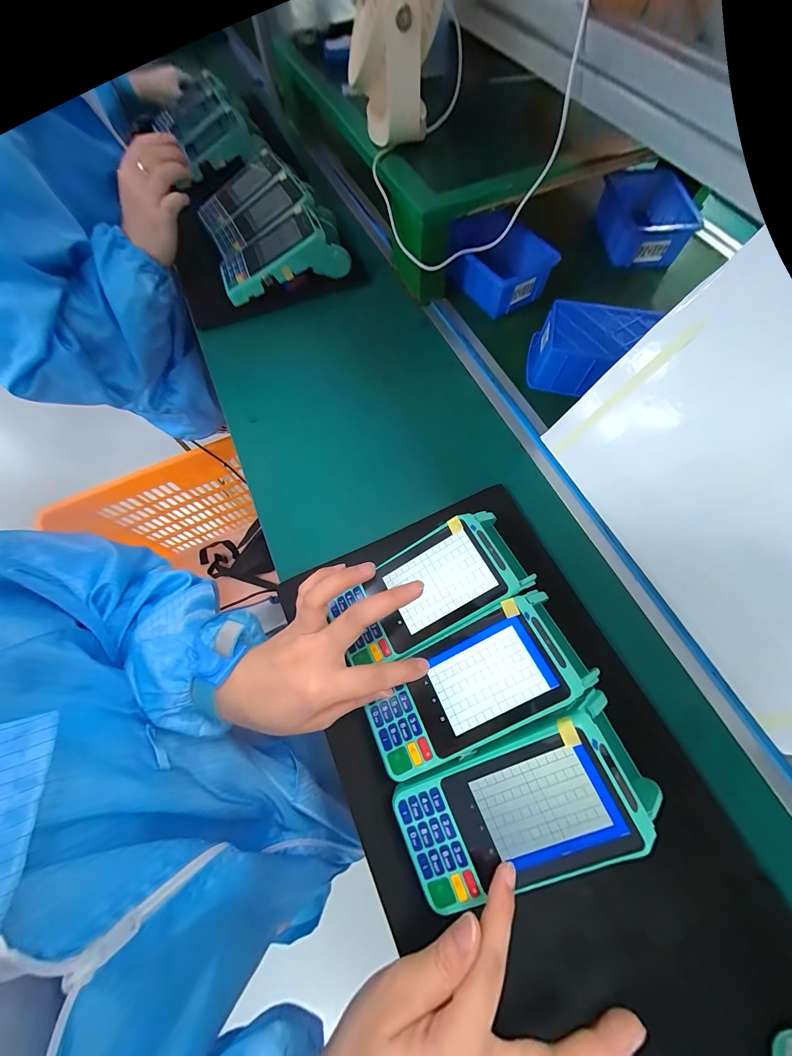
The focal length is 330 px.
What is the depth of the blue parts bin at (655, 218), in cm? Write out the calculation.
Opposite edges: (594, 218), (701, 218)
Actual span ~ 14.2 cm
Span in the image = 701 - 594 = 107 px
Depth = focal length * actual span / span in the image = 330 * 14.2 / 107 = 43.8 cm
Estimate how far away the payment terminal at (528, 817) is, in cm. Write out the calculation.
Opposite edges: (426, 900), (658, 787)
Actual span ~ 17.7 cm
Span in the image = sqrt((658 - 426)**2 + (900 - 787)**2) = 258 px
Depth = focal length * actual span / span in the image = 330 * 17.7 / 258 = 22.6 cm
